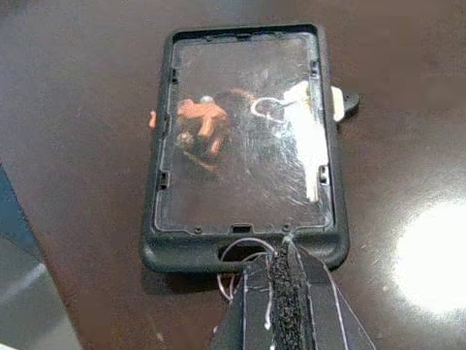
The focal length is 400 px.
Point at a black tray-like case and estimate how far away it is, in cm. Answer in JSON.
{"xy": [179, 243], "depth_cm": 12.7}
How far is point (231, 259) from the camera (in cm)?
12.6
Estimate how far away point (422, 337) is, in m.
0.107
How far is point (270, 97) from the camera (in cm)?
15.4
